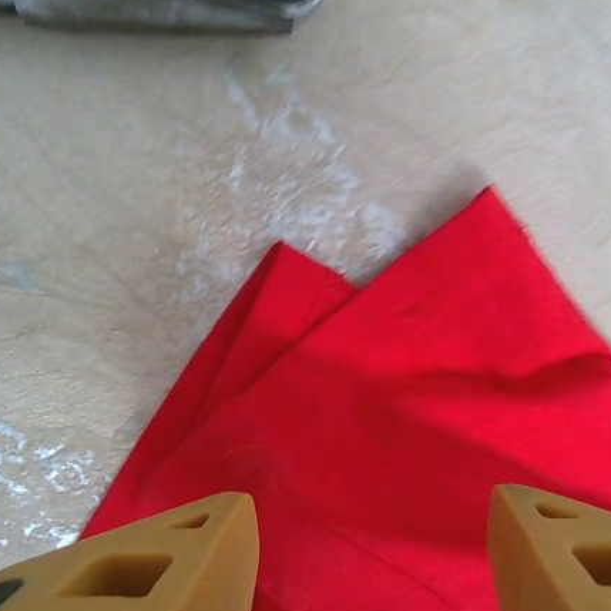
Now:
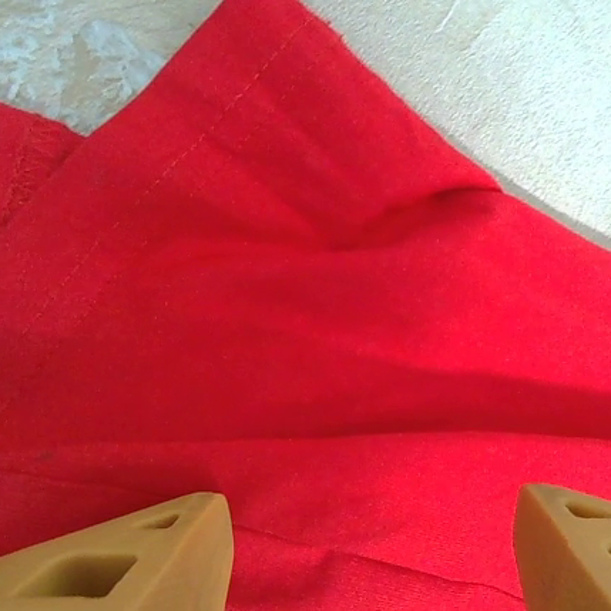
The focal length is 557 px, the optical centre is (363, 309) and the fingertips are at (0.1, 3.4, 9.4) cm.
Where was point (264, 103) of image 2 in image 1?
[476, 278]
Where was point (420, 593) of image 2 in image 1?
out of view
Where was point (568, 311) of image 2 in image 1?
out of view
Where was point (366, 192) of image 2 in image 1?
[530, 352]
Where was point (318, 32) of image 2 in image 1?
[516, 228]
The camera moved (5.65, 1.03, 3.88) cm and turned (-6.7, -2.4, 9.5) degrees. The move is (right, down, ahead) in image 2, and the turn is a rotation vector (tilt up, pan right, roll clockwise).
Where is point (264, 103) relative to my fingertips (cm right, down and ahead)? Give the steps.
Same point in image 1: (476, 278)
Lens distortion: small
Corrected for the turn = (476, 278) rotated by (6.7, 2.4, -9.5) degrees = (490, 191)
Parallax in x = 490 − 264 = 226 px
Pixels from centre = 490 − 363 = 127 px
Depth = (focal length × move right − pixels from centre × move ahead) ÷ parallax = (557 × 5.65 − 127 × 3.88) ÷ 226 = (3147.05 − 492.76) ÷ 226 = 2654.29 ÷ 226 = 11.7 cm
Right of the camera = (x − centre x) × depth ÷ focal length = (264 − 363) × 11.7 ÷ 557 = -2.1 cm
Down from the camera = (y − centre y) × depth ÷ focal length = (103 − 309) × 11.7 ÷ 557 = -4.3 cm
Offset = (right, down, depth) − fingertips = (-2.1, -4.3, 11.7) − (0.1, 3.4, 9.4) = (-2.2, -7.7, 2.3) cm
Would closing now pinch that exact spot? no
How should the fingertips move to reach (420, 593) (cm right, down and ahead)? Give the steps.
Same point in image 1: out of view, so can't triangulate
Depth ≈ 13.6 cm
Right of the camera = (x − centre x) × depth ÷ focal length = (420 − 363) × 13.6 ÷ 557 = 1.4 cm
Down from the camera = (y − centre y) × depth ÷ focal length = (593 − 309) × 13.6 ÷ 557 = 6.9 cm
Offset = (right, down, depth) − fingertips = (1.4, 6.9, 13.6) − (0.1, 3.4, 9.4) = (1.3, 3.5, 4.2) cm
Would closing now pinch that exact spot? no
